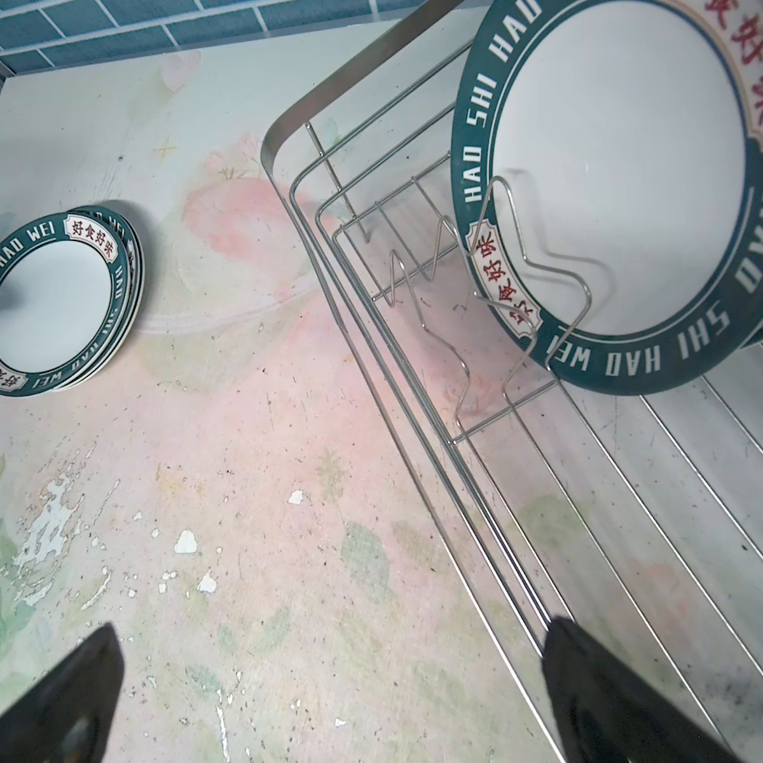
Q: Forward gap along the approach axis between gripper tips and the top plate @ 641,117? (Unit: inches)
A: 5.4
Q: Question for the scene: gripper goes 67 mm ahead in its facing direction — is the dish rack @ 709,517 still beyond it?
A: Yep.
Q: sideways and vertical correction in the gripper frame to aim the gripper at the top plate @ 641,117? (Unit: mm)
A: 127 to the right and 104 up
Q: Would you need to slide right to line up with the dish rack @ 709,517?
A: Yep.
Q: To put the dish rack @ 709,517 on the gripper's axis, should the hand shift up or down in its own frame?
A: down
